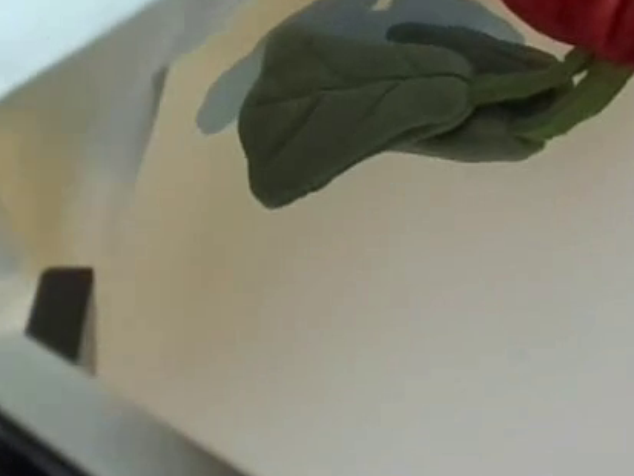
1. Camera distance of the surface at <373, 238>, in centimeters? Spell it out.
Forty-four centimetres
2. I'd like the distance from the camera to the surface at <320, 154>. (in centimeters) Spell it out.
Thirty-six centimetres
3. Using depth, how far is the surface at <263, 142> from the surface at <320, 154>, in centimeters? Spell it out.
Two centimetres
